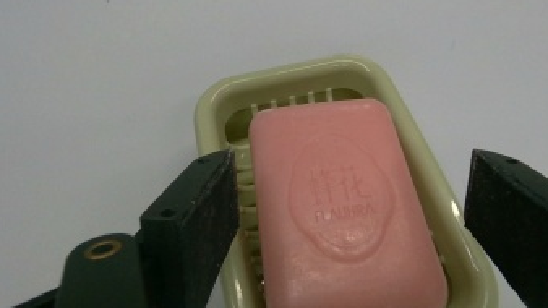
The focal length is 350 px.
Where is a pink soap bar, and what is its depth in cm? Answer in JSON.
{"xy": [355, 278], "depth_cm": 9.8}
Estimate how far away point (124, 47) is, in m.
0.196
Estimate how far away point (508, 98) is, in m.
0.188
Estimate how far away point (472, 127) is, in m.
0.177
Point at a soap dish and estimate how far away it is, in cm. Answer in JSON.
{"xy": [344, 77], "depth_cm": 15.7}
